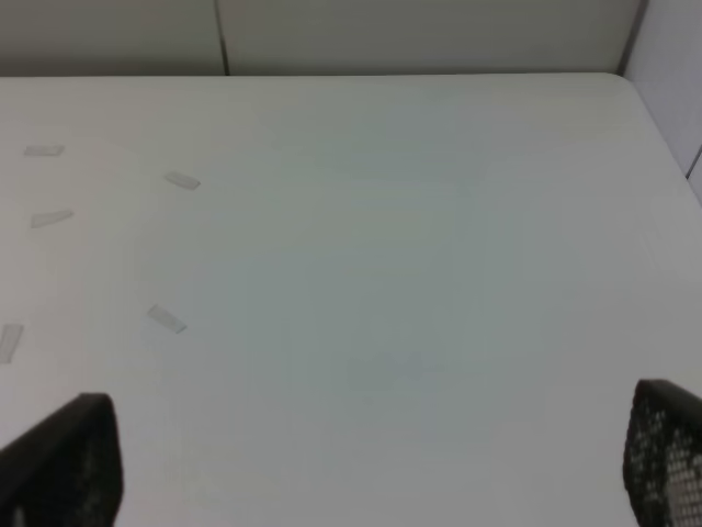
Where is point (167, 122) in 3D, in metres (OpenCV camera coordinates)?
(-0.173, -0.132, 0.625)

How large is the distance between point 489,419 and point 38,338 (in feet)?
1.007

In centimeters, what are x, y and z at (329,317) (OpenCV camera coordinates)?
(-1.7, 3.8, 47.8)

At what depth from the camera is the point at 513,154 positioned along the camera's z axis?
0.607m

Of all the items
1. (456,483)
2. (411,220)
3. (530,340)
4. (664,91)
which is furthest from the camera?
(664,91)

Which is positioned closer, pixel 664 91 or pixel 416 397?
pixel 416 397

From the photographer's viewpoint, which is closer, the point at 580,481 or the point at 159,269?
the point at 580,481

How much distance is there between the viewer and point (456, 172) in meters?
0.587

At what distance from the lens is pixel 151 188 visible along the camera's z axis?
0.564 m

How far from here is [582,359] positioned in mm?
460

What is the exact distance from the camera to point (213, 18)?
65.5cm

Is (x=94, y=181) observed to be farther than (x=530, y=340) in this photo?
Yes

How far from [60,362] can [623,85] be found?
0.580 metres

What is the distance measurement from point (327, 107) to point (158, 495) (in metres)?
0.397

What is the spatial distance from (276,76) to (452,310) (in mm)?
335

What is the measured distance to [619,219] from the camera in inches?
21.77

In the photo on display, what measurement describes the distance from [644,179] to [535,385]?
248 millimetres

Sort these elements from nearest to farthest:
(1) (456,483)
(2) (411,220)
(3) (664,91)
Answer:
(1) (456,483), (2) (411,220), (3) (664,91)

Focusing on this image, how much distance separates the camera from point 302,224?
540 mm

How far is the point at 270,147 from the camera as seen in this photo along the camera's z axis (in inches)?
23.77

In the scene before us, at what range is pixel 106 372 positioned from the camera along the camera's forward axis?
44.4 centimetres

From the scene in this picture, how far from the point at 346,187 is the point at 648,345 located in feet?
0.870

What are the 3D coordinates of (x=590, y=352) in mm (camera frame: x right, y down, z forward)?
(164, 61, 463)
